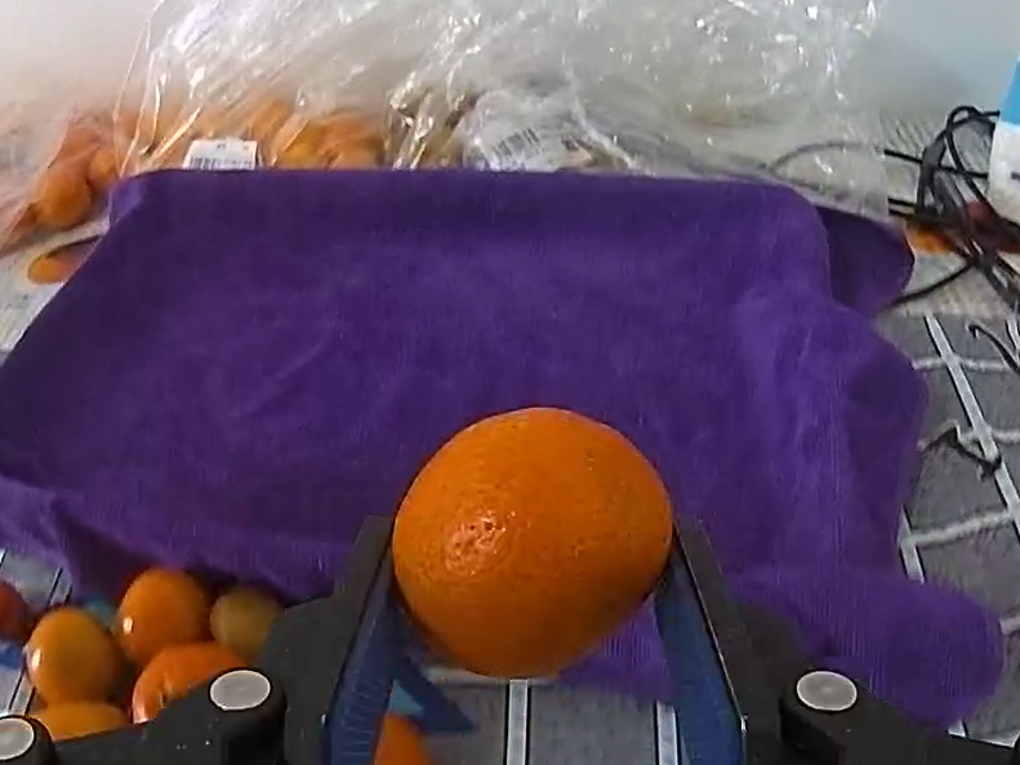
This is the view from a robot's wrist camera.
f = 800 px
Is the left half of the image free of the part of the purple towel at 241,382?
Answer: no
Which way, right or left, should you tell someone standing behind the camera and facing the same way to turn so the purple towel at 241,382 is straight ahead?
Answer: left
